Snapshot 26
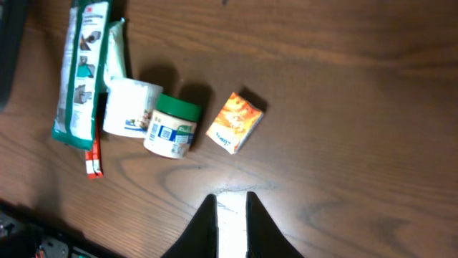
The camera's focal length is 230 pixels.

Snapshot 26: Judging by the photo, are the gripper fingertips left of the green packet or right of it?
right
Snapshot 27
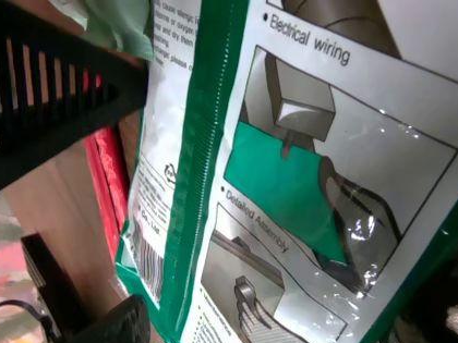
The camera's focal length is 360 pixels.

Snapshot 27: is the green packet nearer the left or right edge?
right
